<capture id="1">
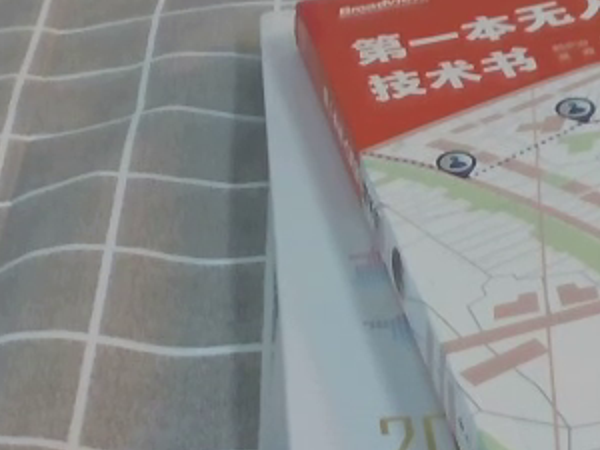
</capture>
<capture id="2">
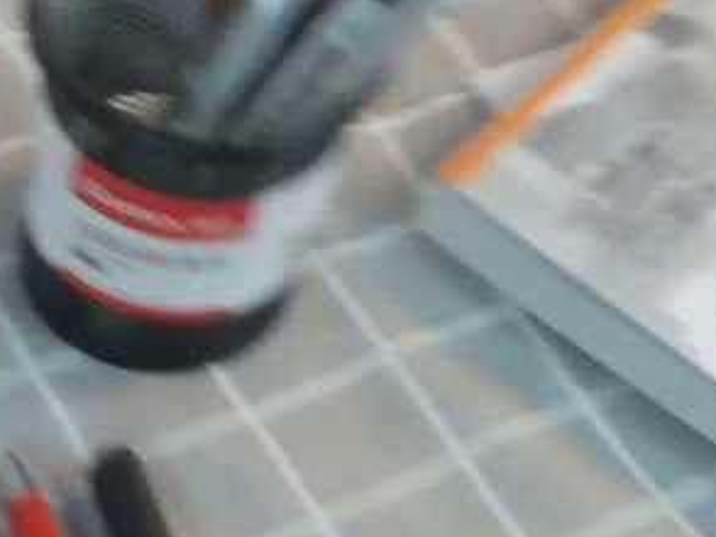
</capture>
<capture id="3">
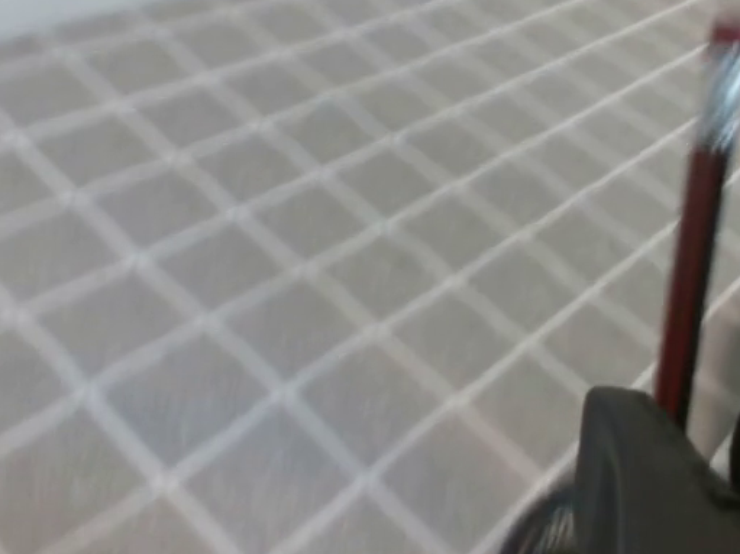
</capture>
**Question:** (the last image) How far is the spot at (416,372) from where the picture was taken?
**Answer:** That's 341 mm.

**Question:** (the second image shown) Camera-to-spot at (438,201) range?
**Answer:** Its depth is about 458 mm.

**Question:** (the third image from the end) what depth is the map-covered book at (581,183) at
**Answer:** Its depth is about 332 mm.

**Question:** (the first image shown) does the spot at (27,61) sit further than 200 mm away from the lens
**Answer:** yep

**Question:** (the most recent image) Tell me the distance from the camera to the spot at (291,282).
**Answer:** 363 mm from the camera.

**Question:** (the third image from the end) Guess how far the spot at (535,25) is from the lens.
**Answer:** Around 396 mm.

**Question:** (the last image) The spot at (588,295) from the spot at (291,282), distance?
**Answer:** Best guess: 136 mm.

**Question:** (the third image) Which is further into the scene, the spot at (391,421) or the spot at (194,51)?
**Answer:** The spot at (194,51).

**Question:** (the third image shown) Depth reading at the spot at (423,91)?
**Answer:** Roughly 498 mm.

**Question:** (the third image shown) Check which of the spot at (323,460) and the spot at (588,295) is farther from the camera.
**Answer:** My answer is the spot at (588,295).

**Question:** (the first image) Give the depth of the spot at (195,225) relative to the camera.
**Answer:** The spot at (195,225) sits about 380 mm away.

